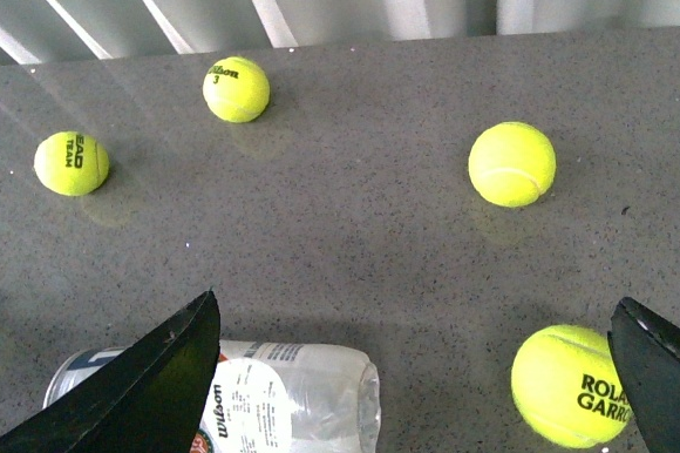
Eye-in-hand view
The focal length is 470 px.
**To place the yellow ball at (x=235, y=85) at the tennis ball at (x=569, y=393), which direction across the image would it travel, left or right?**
Right

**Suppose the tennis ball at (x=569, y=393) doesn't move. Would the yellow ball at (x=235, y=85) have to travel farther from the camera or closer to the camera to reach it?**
Closer

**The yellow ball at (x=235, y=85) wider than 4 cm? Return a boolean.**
True

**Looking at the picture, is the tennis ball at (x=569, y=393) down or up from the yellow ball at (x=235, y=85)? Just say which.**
Down

